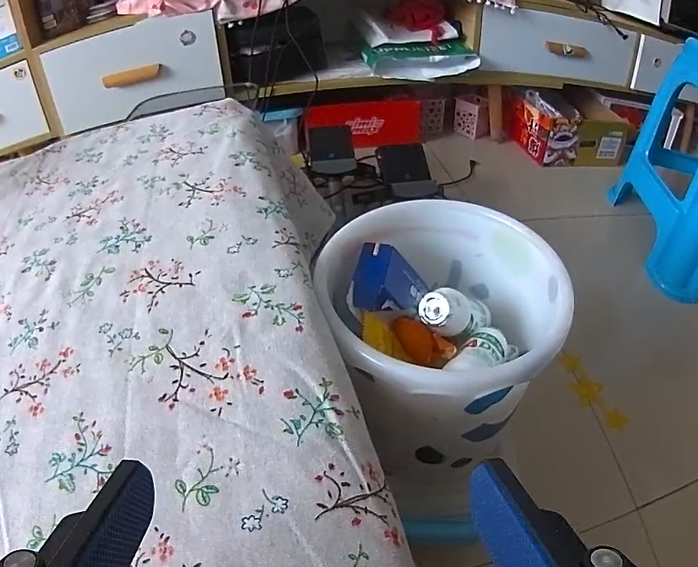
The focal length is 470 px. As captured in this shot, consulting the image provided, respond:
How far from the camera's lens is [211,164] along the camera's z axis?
1.417ft

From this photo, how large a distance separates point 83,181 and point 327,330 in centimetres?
33.6

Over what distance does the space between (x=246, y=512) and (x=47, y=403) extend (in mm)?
148

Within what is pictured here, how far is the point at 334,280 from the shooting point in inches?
13.66

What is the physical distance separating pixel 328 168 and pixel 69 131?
0.570 meters

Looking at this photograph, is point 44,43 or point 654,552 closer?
point 654,552

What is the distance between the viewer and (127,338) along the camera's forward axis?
27.4 centimetres

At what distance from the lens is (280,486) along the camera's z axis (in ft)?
0.657

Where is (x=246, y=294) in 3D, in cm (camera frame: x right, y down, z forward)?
(-6.5, 0.7, 29.8)

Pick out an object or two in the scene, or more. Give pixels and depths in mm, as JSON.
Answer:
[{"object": "white bottle", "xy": [452, 311], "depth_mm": 345}, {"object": "white trash bin", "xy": [548, 277], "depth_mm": 339}, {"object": "blue box", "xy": [391, 277], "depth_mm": 368}]

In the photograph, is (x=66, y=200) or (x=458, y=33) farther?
(x=458, y=33)

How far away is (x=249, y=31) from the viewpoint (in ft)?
2.755

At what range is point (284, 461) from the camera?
0.690 feet

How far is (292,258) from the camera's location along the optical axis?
0.330 m

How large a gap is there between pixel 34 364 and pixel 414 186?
2.194 feet

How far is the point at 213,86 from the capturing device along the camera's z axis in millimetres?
880

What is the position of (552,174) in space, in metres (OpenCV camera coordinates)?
(0.498, -0.277, 1.066)

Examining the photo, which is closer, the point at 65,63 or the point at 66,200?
the point at 66,200
